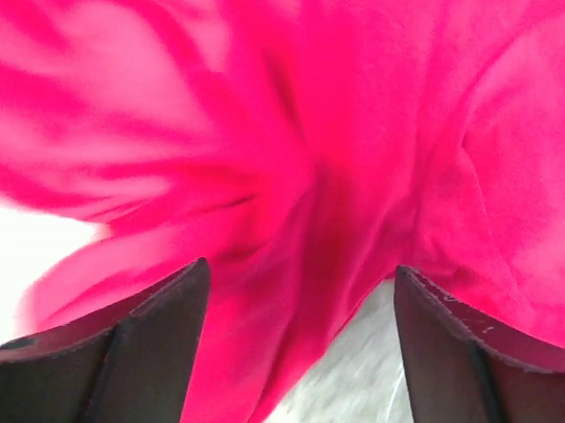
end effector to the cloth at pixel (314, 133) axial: 0.08 m
